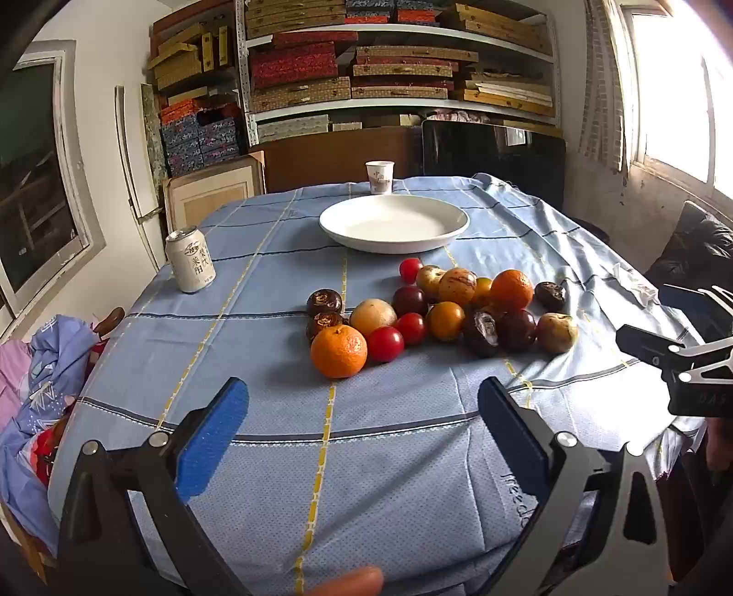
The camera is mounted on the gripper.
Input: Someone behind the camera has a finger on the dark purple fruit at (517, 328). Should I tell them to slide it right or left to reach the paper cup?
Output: left
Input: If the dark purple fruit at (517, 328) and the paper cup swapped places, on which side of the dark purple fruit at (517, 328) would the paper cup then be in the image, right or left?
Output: right
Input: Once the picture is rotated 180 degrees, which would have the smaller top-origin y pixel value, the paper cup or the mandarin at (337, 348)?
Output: the mandarin
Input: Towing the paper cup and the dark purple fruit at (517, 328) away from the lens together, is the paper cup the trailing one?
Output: no
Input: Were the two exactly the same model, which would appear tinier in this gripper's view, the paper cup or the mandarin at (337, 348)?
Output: the paper cup
